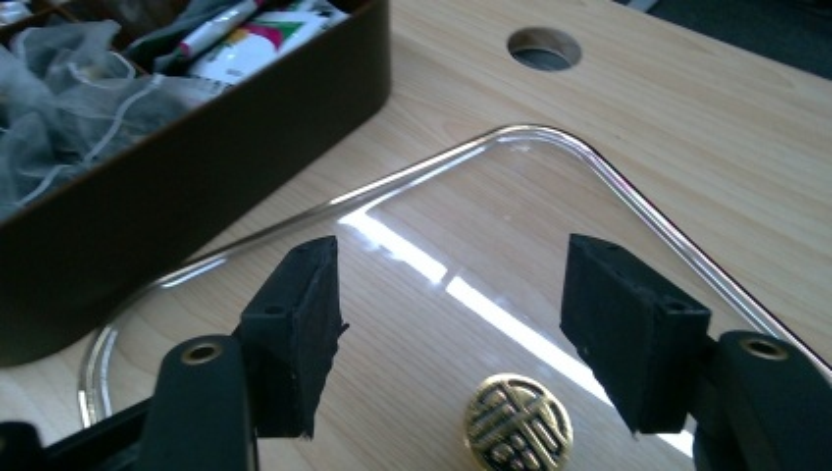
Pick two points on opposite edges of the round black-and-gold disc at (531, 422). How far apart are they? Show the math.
True span ~ 3.9 cm
Edges: (466, 422), (570, 422)
Span in pixels = 570 - 466 = 104 px
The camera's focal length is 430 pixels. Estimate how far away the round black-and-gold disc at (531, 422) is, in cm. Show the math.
Depth = focal length * true span / span in pixels = 430 * 3.9 / 104 = 16.1 cm
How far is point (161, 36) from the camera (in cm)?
20.0
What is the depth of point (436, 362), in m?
0.17
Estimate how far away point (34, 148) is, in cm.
15.5
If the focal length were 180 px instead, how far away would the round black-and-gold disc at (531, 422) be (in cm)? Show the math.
Depth = focal length * true span / span in pixels = 180 * 3.9 / 104 = 6.8 cm
